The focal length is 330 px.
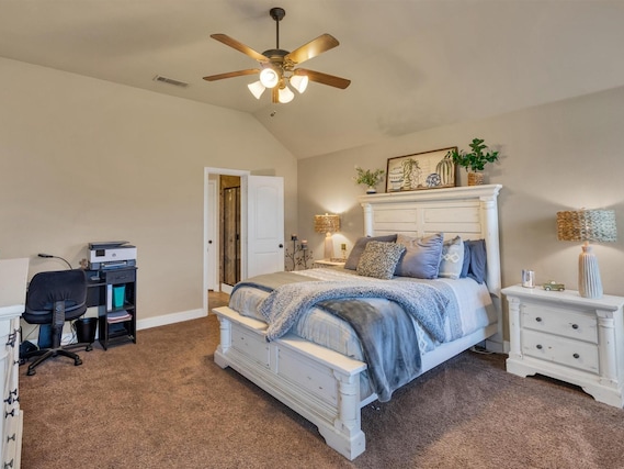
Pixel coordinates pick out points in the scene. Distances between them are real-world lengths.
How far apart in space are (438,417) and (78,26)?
160 inches

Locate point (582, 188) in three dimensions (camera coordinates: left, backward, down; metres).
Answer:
(-2.25, -2.80, -0.38)

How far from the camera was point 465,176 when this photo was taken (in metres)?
3.56

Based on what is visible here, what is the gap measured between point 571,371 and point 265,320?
2.36m

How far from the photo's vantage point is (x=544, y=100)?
2969mm

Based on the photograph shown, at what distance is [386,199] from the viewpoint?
4.19 metres

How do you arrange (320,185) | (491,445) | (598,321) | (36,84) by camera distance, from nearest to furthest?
(491,445), (598,321), (36,84), (320,185)

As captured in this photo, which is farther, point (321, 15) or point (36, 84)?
point (36, 84)

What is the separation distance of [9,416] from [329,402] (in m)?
1.55

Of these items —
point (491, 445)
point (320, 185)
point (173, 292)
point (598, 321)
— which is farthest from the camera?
point (320, 185)

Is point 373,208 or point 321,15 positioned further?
point 373,208

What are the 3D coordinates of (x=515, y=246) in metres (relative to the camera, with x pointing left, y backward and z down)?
(-1.95, -3.22, 0.12)

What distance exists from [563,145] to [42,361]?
4.93 m

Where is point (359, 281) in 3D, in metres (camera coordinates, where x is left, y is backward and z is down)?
(-0.41, -2.93, 0.41)

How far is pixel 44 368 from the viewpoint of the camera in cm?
295

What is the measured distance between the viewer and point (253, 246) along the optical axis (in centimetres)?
490

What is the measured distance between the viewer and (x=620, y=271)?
8.68 feet

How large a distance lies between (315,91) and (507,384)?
3.56 m

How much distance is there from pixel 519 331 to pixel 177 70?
164 inches

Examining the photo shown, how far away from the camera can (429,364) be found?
2.49 meters

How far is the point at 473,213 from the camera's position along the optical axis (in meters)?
3.44

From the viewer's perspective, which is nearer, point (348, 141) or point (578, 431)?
point (578, 431)

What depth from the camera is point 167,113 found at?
14.0 ft
